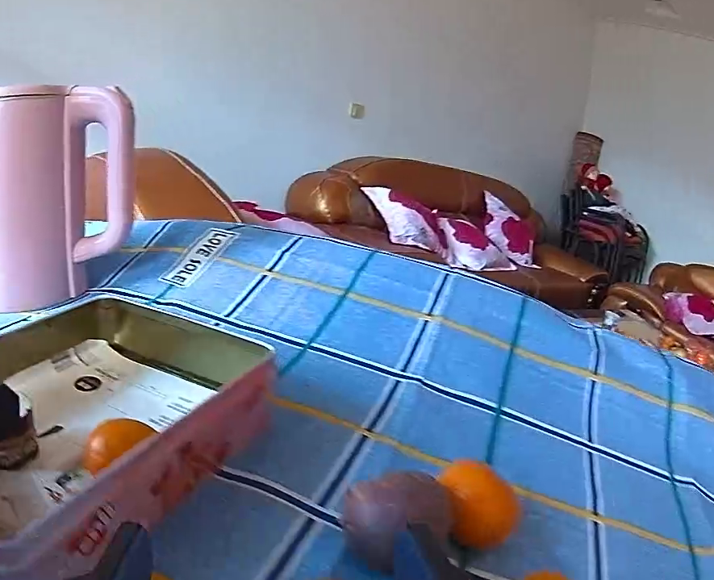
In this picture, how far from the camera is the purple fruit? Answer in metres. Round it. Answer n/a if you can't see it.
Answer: 0.2 m
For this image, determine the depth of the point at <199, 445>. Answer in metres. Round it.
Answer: 0.2 m
